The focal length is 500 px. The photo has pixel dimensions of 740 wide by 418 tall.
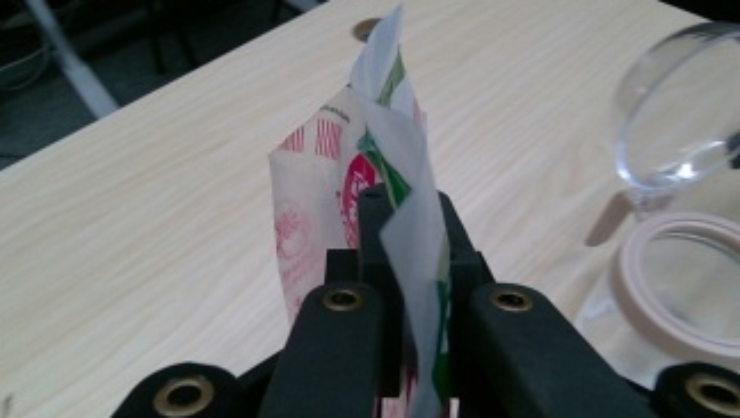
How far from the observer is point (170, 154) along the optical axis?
436 mm

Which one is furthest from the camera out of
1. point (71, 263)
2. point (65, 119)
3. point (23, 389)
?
point (65, 119)

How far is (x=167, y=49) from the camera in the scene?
162.3 centimetres

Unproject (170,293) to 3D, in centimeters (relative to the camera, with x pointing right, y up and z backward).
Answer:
(-14.2, -6.0, -34.8)

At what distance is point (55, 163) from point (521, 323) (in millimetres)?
477

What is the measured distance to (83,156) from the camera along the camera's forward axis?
0.440 meters

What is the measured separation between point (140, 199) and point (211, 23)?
55.26 inches

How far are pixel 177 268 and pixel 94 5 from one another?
72.51 inches

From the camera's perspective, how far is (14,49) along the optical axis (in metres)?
1.674

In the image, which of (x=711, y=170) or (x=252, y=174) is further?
(x=252, y=174)

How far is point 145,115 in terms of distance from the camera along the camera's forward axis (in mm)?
470

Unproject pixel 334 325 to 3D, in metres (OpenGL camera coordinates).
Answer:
(-0.005, -0.016, -0.070)

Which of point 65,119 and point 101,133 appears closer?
point 101,133

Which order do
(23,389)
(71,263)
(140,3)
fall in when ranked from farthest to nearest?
(140,3) > (71,263) > (23,389)

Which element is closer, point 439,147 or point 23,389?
point 23,389

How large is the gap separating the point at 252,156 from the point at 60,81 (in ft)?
4.812

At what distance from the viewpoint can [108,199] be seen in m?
0.406

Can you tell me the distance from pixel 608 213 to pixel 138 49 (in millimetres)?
1674

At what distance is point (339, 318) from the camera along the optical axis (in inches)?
2.81

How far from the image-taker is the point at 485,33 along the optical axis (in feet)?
1.724

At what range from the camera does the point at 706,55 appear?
216 mm

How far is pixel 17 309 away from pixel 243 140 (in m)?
0.214

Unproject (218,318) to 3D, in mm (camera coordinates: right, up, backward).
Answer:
(-103, -75, -333)
